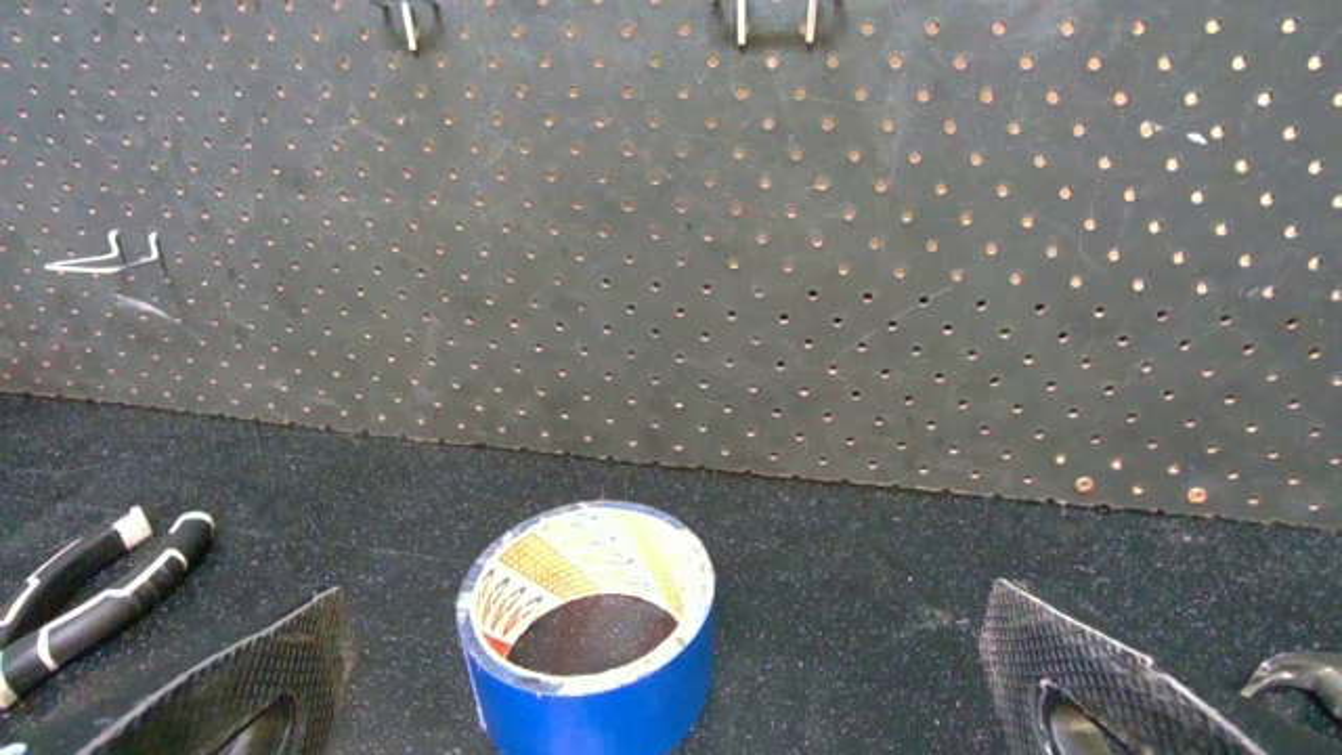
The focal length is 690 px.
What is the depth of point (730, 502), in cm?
36.3
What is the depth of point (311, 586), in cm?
31.1
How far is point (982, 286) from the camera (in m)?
0.320
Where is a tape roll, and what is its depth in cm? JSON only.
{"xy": [598, 548], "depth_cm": 28.1}
